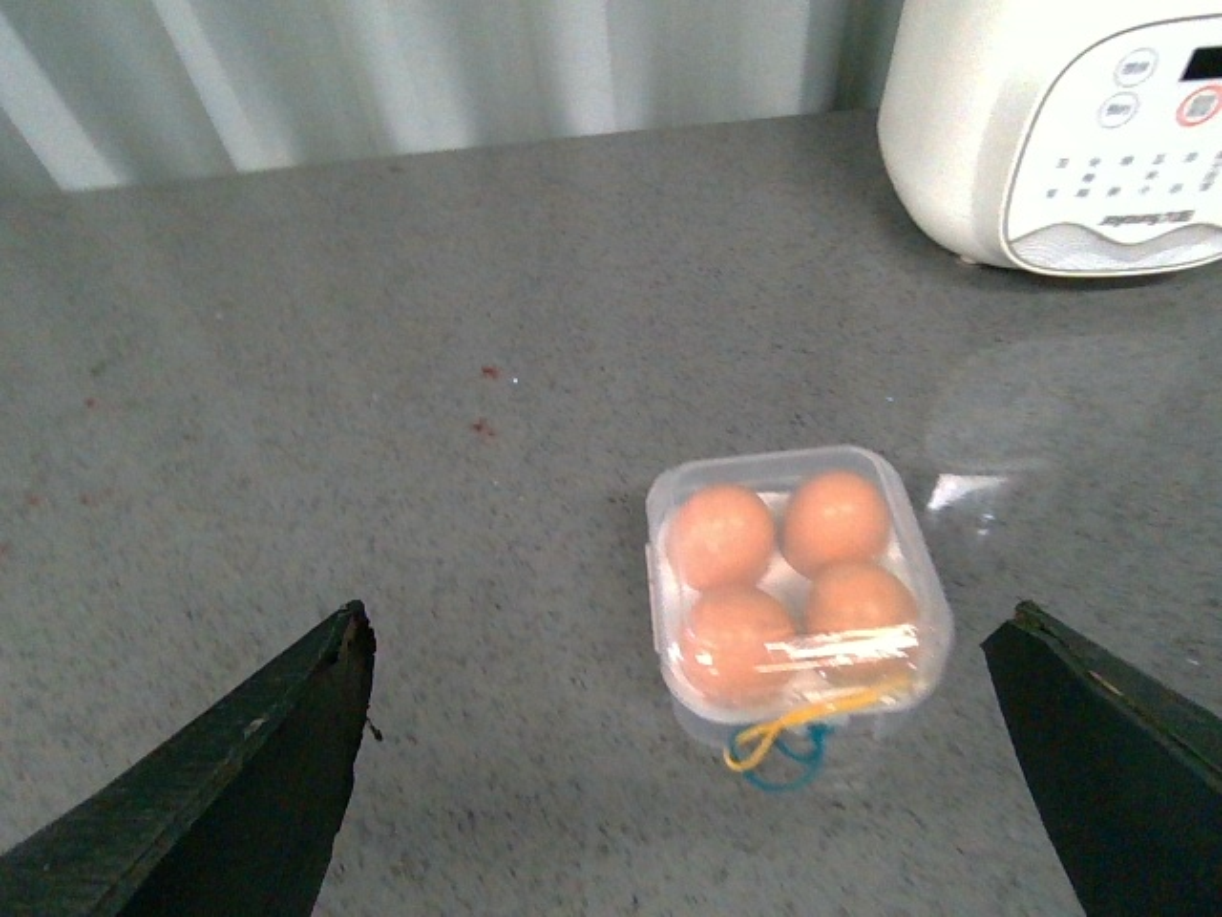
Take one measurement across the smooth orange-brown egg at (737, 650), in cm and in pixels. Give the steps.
Physical size ≈ 3.9 cm
Edges: (737, 587), (737, 703)
Apparent size = 703 - 587 = 116 px
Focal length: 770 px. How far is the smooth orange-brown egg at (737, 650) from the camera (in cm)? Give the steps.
Distance = focal length * physical size / apparent size = 770 * 3.9 / 116 = 25.9 cm
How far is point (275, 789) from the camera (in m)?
0.076
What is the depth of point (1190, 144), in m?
0.367
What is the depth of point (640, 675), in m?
0.307
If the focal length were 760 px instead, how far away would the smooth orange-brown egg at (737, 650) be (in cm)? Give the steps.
Distance = focal length * physical size / apparent size = 760 * 3.9 / 116 = 25.6 cm
